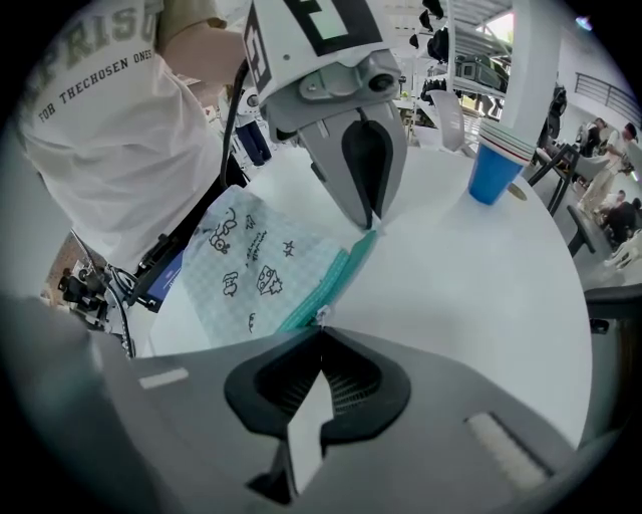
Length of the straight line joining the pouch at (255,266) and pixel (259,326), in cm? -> 5.7
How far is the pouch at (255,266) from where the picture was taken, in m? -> 0.136
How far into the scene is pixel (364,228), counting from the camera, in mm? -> 145
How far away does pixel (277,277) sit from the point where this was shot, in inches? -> 4.7
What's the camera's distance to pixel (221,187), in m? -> 0.204
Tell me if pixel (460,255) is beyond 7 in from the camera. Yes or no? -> No.
